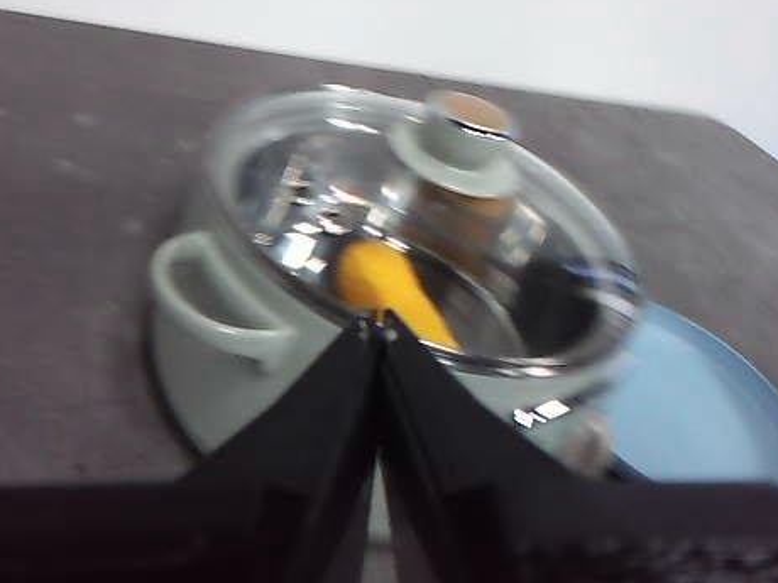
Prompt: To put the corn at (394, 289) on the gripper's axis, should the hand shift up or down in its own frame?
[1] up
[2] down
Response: 2

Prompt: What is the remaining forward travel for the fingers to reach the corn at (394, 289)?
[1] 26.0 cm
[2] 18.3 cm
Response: 1

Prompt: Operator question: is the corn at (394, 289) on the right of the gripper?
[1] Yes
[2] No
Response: 1

